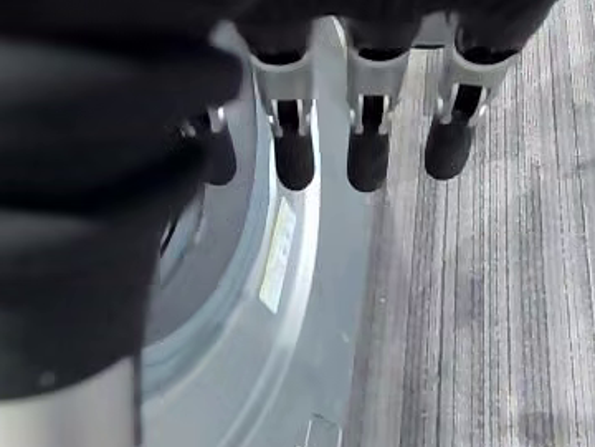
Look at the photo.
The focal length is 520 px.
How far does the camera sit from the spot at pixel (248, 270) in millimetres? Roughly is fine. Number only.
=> 371
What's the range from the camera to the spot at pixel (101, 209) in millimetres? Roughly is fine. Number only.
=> 66
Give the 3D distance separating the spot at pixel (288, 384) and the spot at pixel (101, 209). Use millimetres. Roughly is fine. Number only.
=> 364
